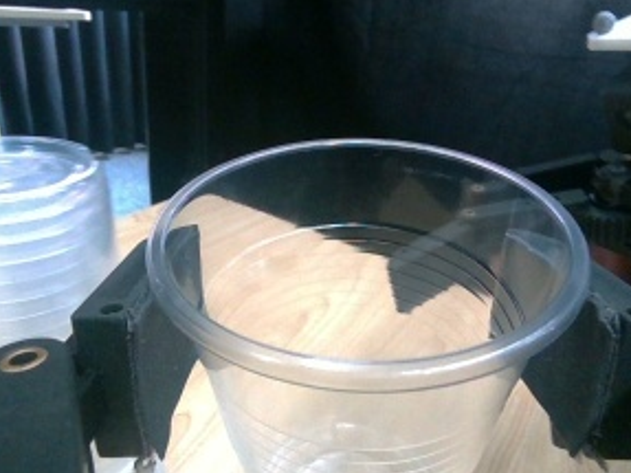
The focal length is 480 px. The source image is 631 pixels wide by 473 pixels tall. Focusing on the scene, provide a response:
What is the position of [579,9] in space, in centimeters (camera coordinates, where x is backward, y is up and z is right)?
(-99.5, 46.6, 54.2)

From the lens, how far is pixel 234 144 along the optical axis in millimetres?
1469

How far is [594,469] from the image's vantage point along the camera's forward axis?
28.4 cm

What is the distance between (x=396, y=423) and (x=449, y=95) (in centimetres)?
122.3

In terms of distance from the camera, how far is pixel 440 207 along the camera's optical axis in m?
0.116

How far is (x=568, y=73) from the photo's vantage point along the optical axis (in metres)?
1.047

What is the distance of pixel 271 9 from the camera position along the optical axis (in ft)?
4.417

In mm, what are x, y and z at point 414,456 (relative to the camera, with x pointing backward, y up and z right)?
(-73, -34, 15)

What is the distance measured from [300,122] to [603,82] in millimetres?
769

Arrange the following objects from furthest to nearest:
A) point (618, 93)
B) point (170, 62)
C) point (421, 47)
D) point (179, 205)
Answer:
point (170, 62), point (421, 47), point (618, 93), point (179, 205)

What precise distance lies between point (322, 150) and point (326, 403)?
7.3 cm

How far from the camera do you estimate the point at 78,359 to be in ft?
0.237

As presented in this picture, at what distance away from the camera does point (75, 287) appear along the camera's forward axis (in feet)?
0.408

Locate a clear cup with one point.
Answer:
(368,313)

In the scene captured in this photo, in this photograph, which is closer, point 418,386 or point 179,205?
point 418,386

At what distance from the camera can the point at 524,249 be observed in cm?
9.4

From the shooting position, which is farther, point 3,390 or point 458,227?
point 458,227

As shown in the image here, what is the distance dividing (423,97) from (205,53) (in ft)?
1.946
